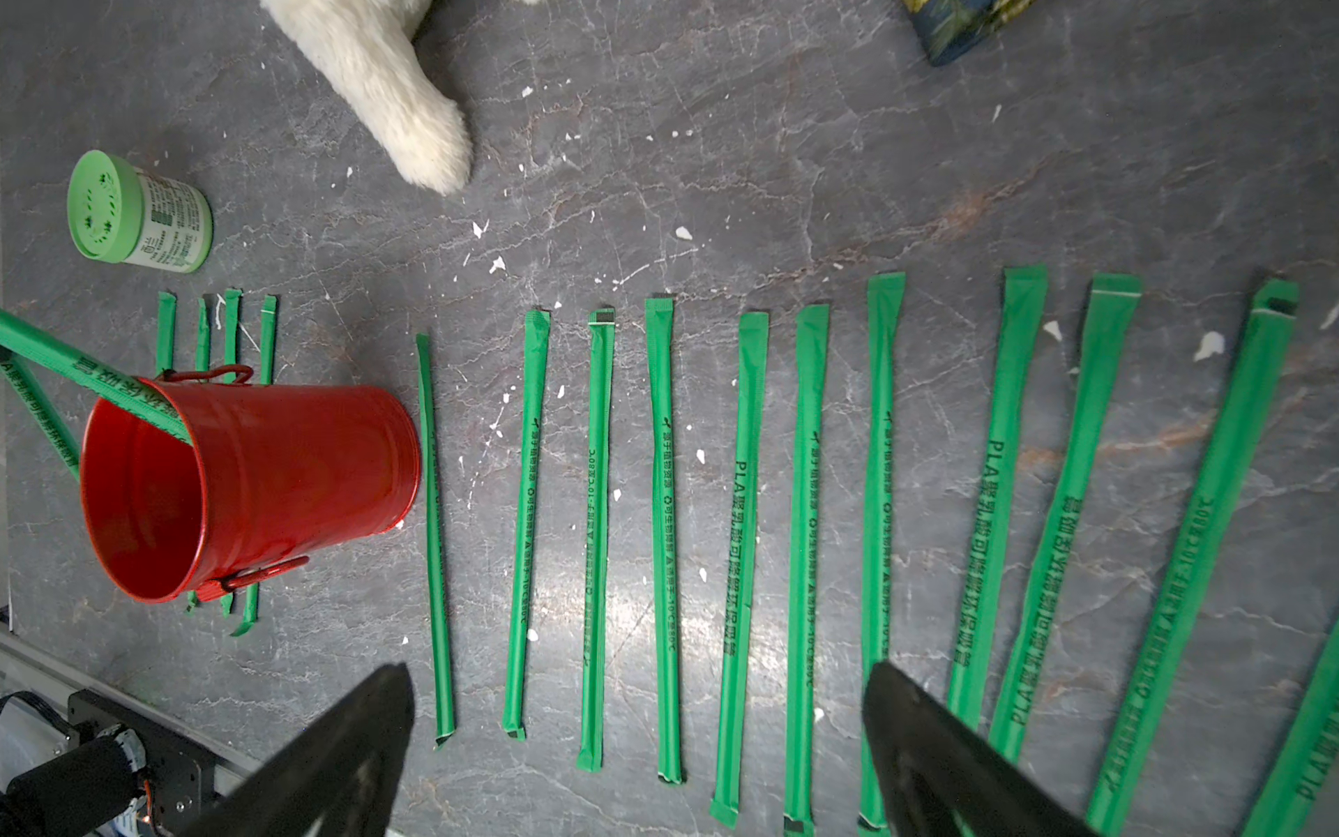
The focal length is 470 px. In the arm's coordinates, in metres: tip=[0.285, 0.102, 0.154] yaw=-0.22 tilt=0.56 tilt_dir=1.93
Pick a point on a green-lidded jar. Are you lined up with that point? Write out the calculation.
Green-lidded jar: pixel (141, 219)
Spot straight below the gripper: (741, 530)
Error right in the picture ≈ -0.395 m
Error up in the picture ≈ 0.174 m
Picture right, in the arm's axes = (cos(yaw), sin(yaw)) = (cos(-0.22), sin(-0.22)) = (0.976, -0.218)
Picture up, in the arm's axes = (-sin(yaw), cos(yaw)) = (0.218, 0.976)
Move = error right × picture right + error up × picture up = -0.395 × (0.976, -0.218) + 0.174 × (0.218, 0.976) = (-0.348, 0.256) m
Goal = tip + move = (0.285, 0.102) + (-0.348, 0.256) = (-0.063, 0.358) m
Distance to move = √((-0.348)² + 0.256²) = 0.432 m
Lined up (within 0.02 m)? 0.432 ≥ 0.02, so no
